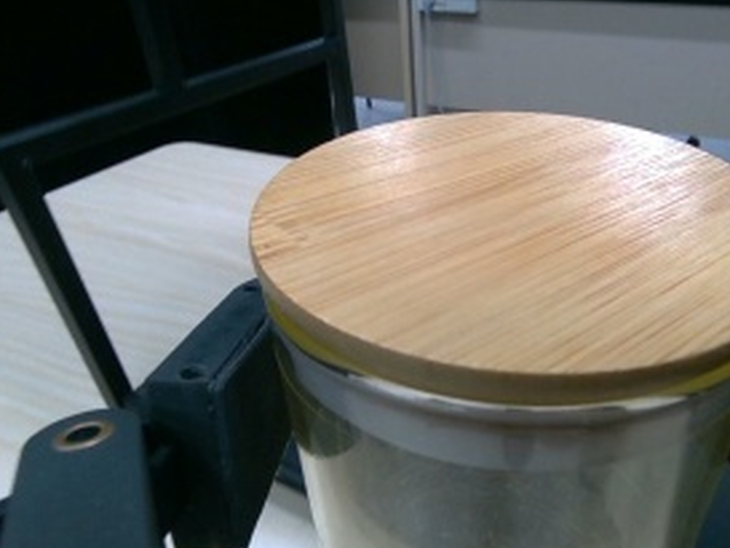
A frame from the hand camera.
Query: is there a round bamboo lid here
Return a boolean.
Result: True
